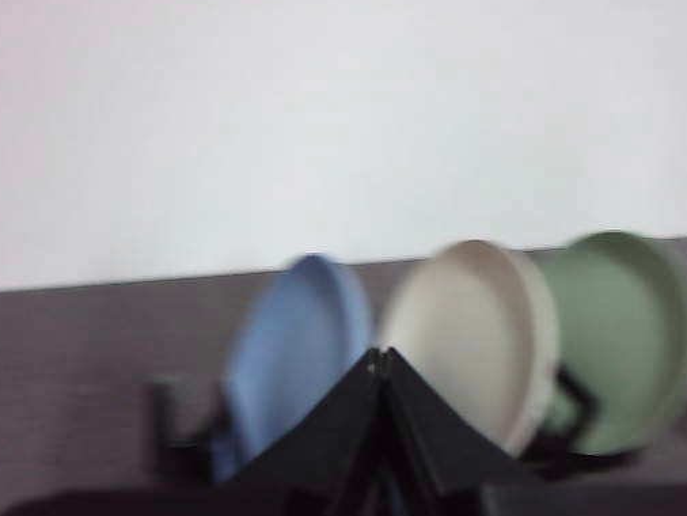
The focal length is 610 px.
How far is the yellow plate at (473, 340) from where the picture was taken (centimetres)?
The depth is 51.9 centimetres.
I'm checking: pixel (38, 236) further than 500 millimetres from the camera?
Yes.
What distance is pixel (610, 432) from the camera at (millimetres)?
Around 514 millimetres.
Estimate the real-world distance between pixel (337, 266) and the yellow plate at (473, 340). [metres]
Somewhere around 0.158 metres.
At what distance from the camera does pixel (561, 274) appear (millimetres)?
It's roughly 597 millimetres from the lens.
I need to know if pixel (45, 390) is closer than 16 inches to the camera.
No.
